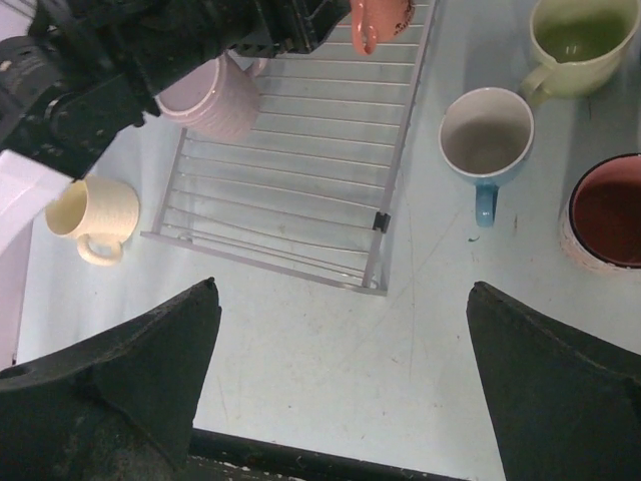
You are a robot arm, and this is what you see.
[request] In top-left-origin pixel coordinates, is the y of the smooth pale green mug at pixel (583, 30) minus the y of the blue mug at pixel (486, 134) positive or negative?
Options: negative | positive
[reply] negative
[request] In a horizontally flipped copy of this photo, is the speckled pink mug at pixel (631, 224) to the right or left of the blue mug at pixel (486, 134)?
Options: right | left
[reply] left
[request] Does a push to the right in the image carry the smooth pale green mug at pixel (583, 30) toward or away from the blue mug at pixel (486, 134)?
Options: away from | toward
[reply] away from
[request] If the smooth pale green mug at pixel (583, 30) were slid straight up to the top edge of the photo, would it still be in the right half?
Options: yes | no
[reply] yes
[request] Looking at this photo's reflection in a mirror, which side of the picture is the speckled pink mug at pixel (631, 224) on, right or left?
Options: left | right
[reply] left
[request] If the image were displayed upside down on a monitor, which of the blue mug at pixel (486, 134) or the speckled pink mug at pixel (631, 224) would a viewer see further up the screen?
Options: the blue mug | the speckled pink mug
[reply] the speckled pink mug
